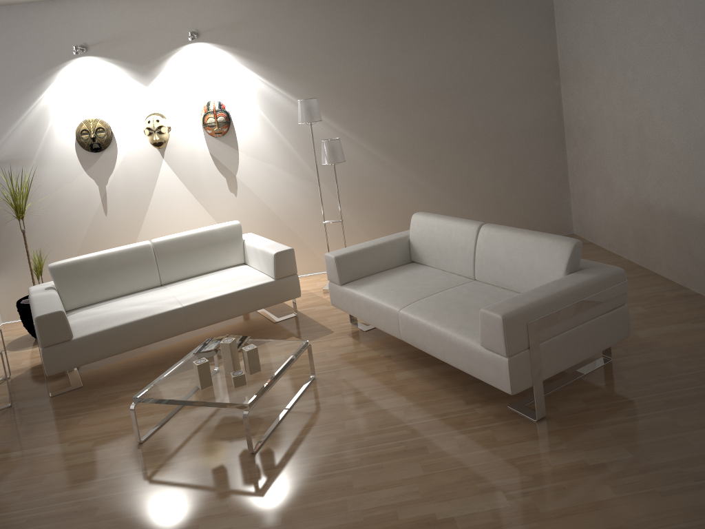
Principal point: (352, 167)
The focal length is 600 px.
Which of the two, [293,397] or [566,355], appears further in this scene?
[293,397]

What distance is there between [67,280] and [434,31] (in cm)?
373

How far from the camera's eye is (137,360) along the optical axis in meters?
4.28

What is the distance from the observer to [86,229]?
5512 millimetres

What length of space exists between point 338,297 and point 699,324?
2280 mm

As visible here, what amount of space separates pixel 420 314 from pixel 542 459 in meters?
1.01

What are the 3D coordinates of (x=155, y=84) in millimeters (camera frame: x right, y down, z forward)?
(-1775, -752, 5426)

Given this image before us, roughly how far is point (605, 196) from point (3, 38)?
543 cm

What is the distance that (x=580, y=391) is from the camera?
10.2ft

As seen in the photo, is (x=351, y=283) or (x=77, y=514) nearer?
(x=77, y=514)

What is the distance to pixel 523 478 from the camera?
2516 millimetres

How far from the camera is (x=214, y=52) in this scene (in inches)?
214

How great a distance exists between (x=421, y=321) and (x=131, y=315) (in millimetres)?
1998

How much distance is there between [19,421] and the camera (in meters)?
3.60

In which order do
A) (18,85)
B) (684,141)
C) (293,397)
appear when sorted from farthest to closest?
(18,85), (684,141), (293,397)

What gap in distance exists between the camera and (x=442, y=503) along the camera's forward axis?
7.97 ft

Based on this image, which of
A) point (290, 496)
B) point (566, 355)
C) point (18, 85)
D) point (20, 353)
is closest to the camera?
point (290, 496)

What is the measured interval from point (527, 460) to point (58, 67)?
482 cm

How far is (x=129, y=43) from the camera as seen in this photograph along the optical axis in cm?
536

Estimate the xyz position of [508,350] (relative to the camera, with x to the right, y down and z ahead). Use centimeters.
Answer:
(72, 84, 278)

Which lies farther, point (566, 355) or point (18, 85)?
point (18, 85)

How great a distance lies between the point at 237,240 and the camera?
498 cm

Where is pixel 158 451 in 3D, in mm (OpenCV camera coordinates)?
(-990, 1448, 3081)
